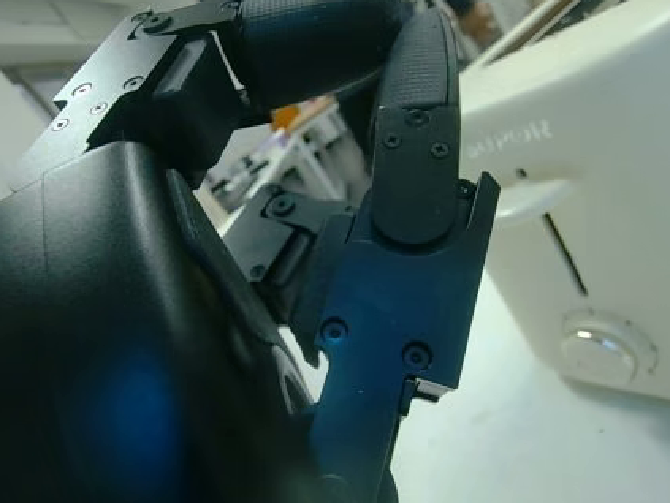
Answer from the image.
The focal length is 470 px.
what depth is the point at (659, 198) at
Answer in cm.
approximately 16.4 centimetres
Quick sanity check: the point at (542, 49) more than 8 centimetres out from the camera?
yes
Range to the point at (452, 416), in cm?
approximately 28.7 centimetres
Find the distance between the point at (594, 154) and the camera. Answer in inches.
approximately 6.6 inches
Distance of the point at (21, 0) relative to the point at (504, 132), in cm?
approximately 308.6 centimetres
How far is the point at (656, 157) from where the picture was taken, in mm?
approximately 159 millimetres
